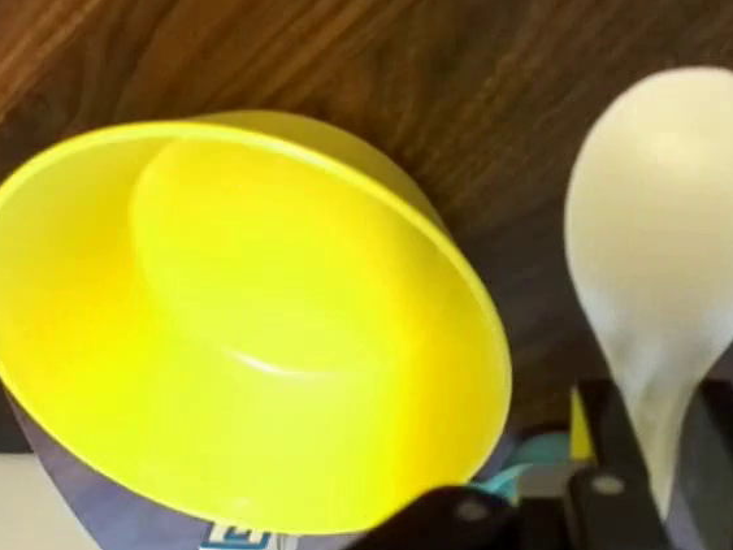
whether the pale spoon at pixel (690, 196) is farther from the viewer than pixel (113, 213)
No.
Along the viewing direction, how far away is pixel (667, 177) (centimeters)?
16.3
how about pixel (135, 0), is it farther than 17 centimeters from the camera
Yes.
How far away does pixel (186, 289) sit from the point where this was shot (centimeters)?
37.3
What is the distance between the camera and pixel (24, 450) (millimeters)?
1270
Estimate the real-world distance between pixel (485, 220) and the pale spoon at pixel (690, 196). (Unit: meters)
0.180
